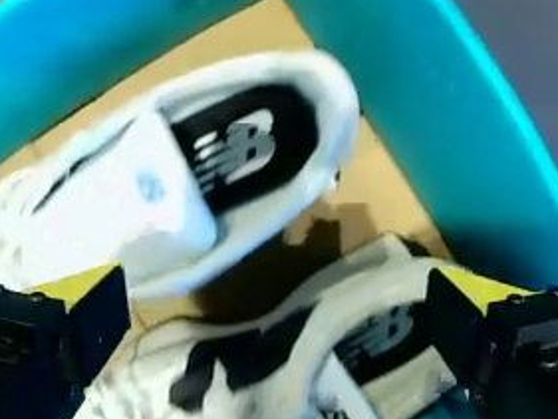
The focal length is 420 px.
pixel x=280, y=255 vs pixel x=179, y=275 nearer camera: Pixel x=179, y=275.
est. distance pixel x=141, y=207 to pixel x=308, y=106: 3.3in.
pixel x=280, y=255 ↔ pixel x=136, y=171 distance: 5.3in.
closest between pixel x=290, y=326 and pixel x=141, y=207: Pixel x=141, y=207.
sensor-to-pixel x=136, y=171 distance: 6.7in.
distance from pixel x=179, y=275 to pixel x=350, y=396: 3.8in.
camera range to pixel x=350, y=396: 7.2in.
